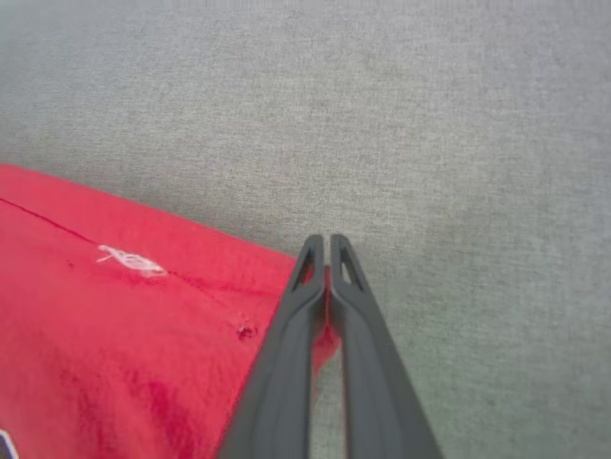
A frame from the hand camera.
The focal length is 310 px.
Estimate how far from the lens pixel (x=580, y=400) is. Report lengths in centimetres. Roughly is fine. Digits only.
11

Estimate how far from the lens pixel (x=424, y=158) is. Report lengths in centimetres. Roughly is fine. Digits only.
15

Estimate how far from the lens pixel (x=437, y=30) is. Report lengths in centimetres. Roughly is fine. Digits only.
18

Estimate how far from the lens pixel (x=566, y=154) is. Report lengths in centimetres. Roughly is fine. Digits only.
14

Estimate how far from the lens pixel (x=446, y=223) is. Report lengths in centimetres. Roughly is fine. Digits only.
14

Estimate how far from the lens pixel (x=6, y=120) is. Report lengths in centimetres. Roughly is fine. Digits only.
23

